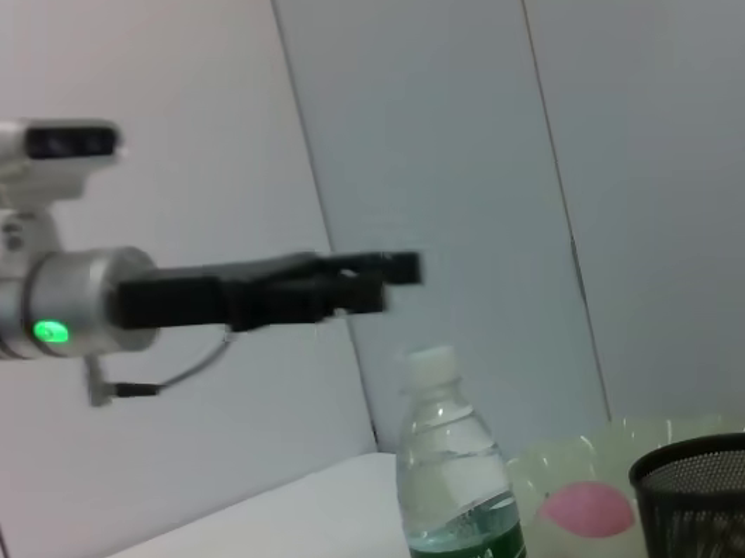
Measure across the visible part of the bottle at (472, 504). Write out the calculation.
Physical size ~ 5.7 cm
Opposite edges: (402, 520), (513, 496)
Size in the image = sqrt((513 - 402)**2 + (520 - 496)**2) = 114 px
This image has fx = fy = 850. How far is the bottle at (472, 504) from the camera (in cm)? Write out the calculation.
Depth = focal length * physical size / size in the image = 850 * 5.7 / 114 = 42.5 cm
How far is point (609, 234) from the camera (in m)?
0.659
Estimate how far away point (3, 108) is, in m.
0.806
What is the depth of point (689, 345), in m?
0.626
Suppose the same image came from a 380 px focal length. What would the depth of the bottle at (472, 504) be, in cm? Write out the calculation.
Depth = focal length * physical size / size in the image = 380 * 5.7 / 114 = 19.0 cm
